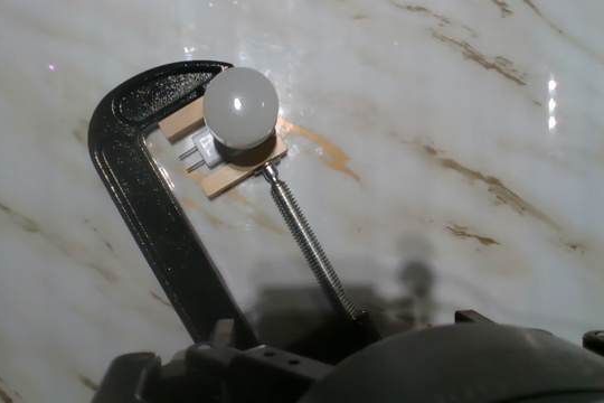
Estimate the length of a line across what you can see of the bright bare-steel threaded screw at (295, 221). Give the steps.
Real span ≈ 14.4 cm
Opposite edges: (265, 166), (350, 318)
Span in pixels = √((350 - 265)² + (318 - 166)²) = 174 px
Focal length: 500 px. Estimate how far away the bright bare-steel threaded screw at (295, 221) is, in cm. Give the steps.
Depth = focal length · real span / span in pixels = 500 · 14.4 / 174 = 41.4 cm
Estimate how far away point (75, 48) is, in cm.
42.2
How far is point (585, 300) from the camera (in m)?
0.429
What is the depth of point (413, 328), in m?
0.429
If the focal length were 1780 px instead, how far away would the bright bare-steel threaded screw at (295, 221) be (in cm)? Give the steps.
Depth = focal length · real span / span in pixels = 1780 · 14.4 / 174 = 147.3 cm
